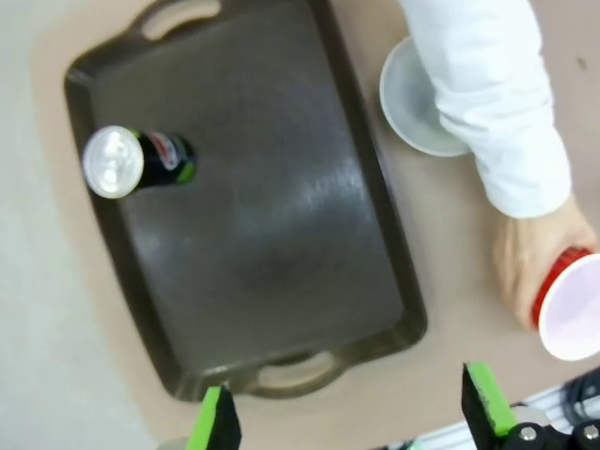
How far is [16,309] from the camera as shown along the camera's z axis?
0.436 m

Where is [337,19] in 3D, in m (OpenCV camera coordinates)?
(0.033, -0.194, 0.363)

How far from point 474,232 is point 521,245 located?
0.100m

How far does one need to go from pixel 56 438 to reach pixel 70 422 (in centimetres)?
5.3

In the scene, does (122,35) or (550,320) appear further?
(122,35)

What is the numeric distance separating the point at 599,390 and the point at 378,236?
0.497m

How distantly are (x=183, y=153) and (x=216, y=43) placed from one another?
11.8 centimetres

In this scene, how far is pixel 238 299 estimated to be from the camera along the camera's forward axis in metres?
0.433

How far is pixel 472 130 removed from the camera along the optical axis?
27.7 cm

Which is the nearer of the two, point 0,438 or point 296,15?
point 296,15

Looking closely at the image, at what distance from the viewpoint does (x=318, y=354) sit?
441 millimetres

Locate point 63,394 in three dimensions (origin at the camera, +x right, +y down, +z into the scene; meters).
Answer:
(-0.308, 0.218, 0.455)

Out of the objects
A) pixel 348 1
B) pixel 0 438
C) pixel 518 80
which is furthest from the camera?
pixel 0 438

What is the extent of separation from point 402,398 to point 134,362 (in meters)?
0.316

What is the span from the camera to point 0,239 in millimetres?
422

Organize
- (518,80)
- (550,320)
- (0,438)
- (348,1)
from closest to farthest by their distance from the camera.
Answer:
(518,80), (550,320), (348,1), (0,438)

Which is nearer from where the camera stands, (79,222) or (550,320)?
(550,320)

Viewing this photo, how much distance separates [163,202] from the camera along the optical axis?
41.7 centimetres

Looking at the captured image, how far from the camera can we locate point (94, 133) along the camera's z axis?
0.406 meters

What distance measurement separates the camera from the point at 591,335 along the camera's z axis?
317mm

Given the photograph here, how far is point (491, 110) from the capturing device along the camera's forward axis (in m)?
0.261

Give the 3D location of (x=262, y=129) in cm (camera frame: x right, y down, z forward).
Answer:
(-3.7, -9.4, 40.5)

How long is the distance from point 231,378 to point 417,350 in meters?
0.211
